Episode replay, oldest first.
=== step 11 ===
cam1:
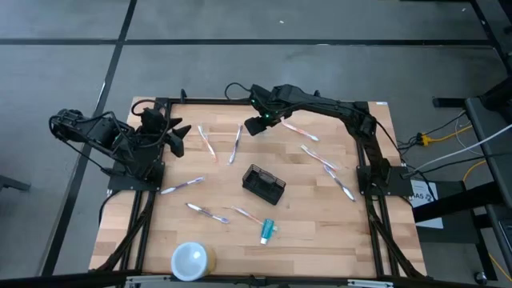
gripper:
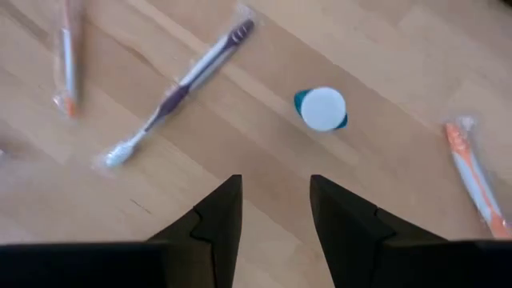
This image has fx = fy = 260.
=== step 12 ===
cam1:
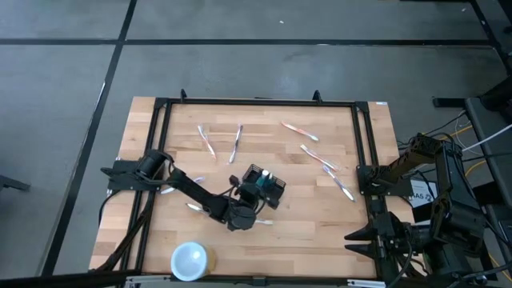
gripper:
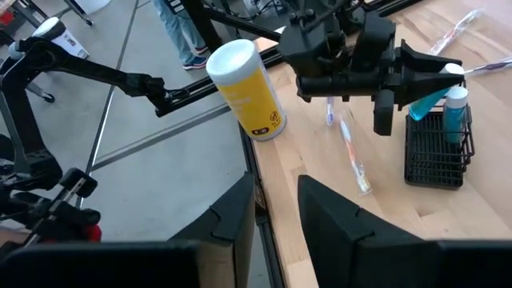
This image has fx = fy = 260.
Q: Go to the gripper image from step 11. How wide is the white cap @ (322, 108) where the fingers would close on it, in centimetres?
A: Around 2.2 cm.
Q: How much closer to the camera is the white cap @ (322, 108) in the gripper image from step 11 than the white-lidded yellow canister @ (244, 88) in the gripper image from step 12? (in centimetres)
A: 36.8 cm.
